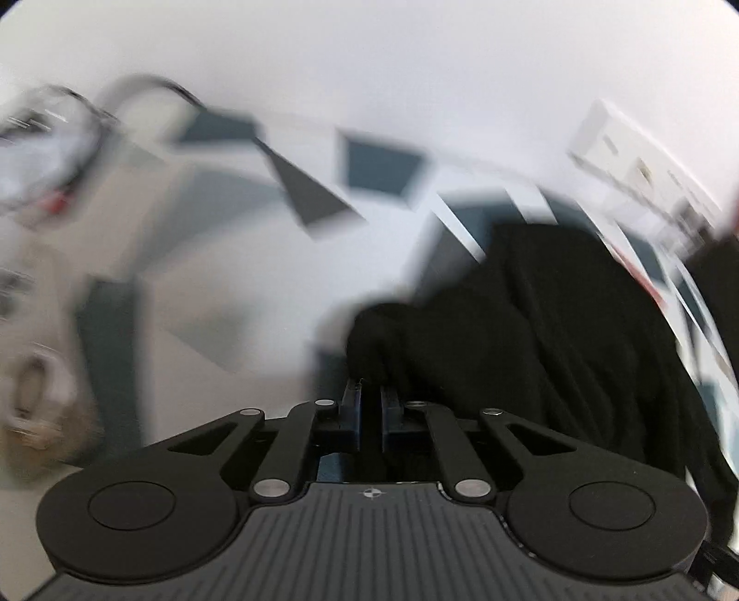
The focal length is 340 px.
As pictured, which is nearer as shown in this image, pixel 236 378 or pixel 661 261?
pixel 236 378

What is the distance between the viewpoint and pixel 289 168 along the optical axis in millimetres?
295

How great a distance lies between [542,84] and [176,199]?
412 millimetres

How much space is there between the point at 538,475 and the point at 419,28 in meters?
0.385

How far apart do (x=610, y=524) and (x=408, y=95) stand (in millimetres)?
403

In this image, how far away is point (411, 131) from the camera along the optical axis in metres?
0.371

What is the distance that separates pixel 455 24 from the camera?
262mm

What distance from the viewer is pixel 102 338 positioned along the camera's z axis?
0.556 ft

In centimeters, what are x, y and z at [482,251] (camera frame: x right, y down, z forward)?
(10.0, -5.1, 29.6)

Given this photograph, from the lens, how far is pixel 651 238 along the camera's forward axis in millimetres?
506

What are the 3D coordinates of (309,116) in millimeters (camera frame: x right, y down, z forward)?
(-71, -220, 348)

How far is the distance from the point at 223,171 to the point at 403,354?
0.762 ft

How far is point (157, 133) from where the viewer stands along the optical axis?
0.280 meters

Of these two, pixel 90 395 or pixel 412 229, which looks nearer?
pixel 90 395

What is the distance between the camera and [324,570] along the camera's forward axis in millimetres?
40

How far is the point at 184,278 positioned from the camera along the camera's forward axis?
0.676 feet

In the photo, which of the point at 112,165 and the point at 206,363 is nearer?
the point at 206,363

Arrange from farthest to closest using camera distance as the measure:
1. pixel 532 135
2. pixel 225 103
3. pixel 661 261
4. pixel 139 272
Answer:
pixel 661 261, pixel 532 135, pixel 225 103, pixel 139 272

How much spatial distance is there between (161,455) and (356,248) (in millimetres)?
213

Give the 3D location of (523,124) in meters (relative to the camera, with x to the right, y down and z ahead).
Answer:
(0.189, -0.230, 0.358)

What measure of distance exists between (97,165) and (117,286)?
173 millimetres

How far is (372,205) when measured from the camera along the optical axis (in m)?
0.292

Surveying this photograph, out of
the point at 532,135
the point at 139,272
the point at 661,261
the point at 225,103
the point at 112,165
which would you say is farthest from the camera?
the point at 661,261
